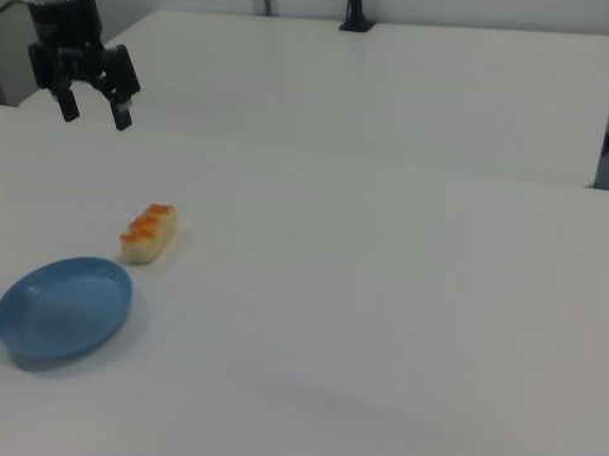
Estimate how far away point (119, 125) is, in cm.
91.3
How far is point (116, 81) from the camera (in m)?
0.873
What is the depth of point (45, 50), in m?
0.928
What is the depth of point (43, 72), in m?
0.943
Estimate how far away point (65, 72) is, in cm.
91.8
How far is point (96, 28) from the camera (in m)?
0.877
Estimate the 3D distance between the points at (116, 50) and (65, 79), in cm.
10.5
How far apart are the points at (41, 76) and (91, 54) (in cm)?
10.6
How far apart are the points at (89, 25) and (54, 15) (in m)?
0.041
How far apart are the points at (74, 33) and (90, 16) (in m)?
0.027
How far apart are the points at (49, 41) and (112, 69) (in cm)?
7.9
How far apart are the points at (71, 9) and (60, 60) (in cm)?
7.6
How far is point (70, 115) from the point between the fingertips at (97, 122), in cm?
4.4
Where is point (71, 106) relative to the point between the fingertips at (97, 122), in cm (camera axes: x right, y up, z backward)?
-3.7, 2.2, -1.7
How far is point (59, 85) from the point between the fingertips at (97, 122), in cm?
6.5
